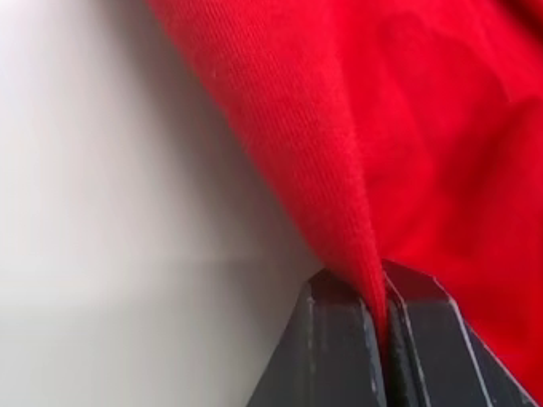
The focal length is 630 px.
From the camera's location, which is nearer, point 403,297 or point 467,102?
point 403,297

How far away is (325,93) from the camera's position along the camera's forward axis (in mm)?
85

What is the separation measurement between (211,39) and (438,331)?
0.05 meters

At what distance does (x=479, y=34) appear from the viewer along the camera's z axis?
0.14 m

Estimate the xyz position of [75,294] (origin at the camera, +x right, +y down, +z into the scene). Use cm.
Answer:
(-2.9, 1.3, 9.3)

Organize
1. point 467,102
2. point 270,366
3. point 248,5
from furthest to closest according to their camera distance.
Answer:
point 467,102, point 248,5, point 270,366

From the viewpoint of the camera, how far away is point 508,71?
14.0cm

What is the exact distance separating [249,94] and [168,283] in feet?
0.11

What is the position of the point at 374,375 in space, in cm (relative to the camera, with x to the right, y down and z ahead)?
(1.1, 1.8, 6.4)

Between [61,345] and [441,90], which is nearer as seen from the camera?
[61,345]

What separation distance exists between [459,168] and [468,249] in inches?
0.75

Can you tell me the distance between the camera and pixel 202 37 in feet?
0.30

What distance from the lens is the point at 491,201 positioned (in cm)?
11.4

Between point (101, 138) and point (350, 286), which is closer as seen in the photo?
point (350, 286)

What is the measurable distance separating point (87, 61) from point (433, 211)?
0.07 meters

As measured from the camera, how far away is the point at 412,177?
0.11 metres

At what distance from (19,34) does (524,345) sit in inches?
4.01

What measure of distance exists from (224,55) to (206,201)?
0.03m

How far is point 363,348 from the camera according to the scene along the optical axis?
0.07m

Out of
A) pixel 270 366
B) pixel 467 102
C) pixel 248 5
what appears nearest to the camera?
pixel 270 366

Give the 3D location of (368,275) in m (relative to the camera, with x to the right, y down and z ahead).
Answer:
(0.012, 0.009, 0.075)

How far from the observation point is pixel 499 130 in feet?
0.42

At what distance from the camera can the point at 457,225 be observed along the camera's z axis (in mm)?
110
